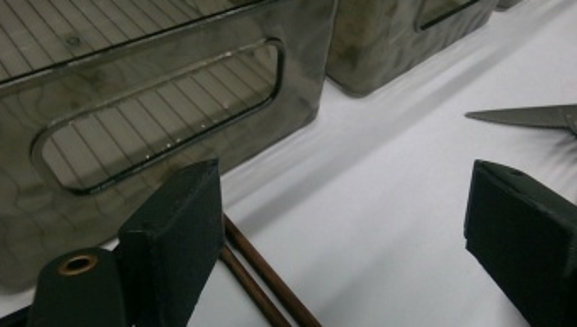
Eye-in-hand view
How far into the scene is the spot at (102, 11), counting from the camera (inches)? 9.5 inches, roughly.
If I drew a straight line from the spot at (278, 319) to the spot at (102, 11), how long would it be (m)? Around 0.219 metres, point to point.
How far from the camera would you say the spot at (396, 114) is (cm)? The camera is 20.1 centimetres from the spot at (396, 114).
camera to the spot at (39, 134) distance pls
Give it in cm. The spot at (39, 134) sits about 9.7 centimetres away.
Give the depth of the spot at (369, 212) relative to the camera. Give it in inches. Maybe 6.4 inches.
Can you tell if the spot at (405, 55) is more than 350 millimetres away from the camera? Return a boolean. False
